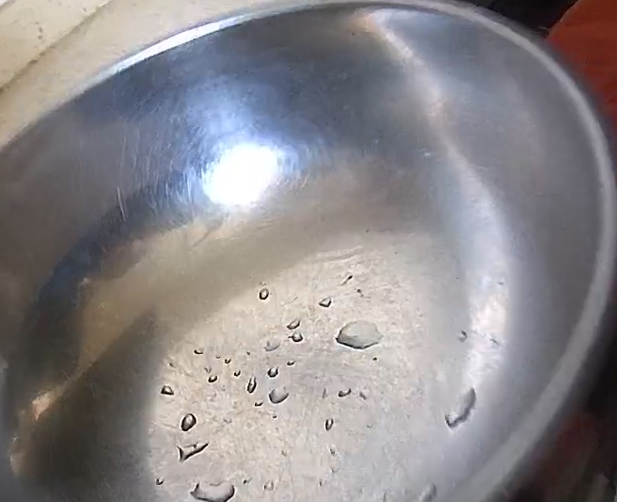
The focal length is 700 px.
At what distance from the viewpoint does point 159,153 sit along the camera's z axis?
0.129 m

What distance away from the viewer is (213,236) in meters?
0.130

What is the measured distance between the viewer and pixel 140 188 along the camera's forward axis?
13.0 cm

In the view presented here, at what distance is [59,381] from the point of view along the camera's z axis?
0.394 ft

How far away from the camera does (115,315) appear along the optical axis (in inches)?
4.96

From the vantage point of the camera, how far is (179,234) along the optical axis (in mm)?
131
